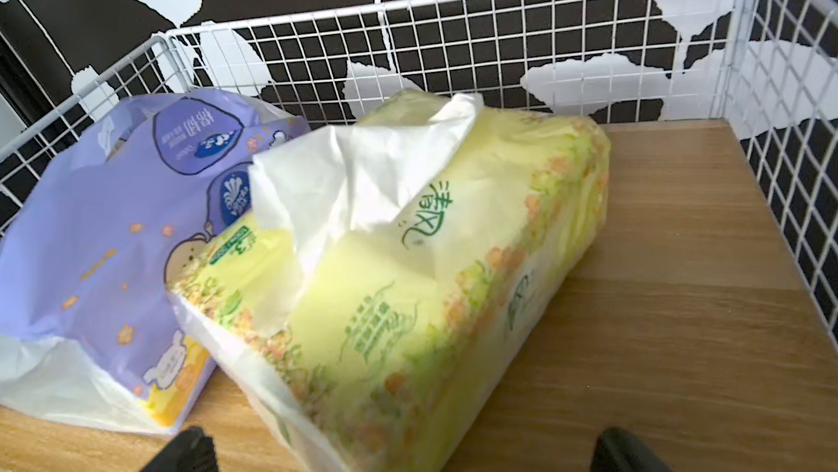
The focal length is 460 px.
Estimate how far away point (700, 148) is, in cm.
20.4
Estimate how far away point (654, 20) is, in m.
0.288
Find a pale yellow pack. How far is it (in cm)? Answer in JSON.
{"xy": [408, 285], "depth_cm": 11.4}
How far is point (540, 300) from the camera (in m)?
0.144
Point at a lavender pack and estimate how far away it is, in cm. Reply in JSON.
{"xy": [86, 257], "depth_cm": 13.7}
